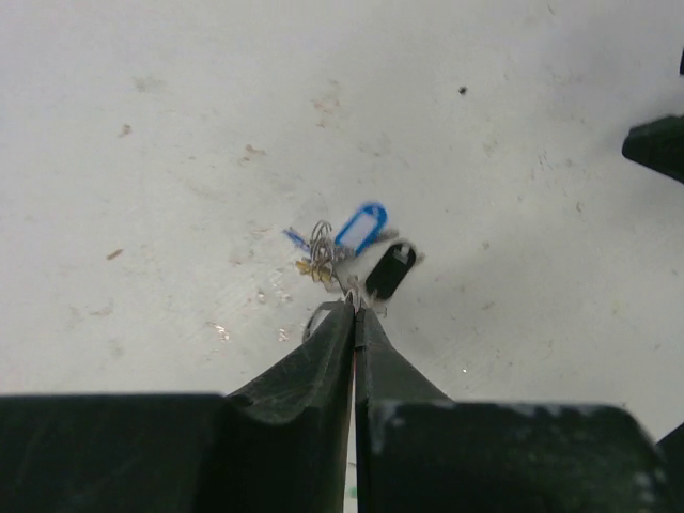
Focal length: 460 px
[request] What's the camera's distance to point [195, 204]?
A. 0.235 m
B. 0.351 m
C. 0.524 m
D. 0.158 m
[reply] B. 0.351 m
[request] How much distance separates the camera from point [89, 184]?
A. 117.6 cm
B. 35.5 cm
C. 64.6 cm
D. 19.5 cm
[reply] B. 35.5 cm
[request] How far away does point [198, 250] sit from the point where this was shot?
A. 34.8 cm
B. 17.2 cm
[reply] A. 34.8 cm
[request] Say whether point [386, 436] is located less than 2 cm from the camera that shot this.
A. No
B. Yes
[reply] A. No
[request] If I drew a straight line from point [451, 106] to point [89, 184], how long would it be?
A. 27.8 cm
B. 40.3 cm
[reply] A. 27.8 cm
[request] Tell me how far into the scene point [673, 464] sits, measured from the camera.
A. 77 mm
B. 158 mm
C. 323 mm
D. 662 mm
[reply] C. 323 mm
